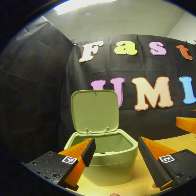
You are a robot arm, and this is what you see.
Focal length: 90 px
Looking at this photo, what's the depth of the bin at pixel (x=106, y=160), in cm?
16.2 cm
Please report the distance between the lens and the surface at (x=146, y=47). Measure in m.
0.632 m
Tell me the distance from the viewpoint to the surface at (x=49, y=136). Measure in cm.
61.4 cm
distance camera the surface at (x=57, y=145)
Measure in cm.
67.9 cm
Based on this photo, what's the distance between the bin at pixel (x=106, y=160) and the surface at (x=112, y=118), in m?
0.215 m
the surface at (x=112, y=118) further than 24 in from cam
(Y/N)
N
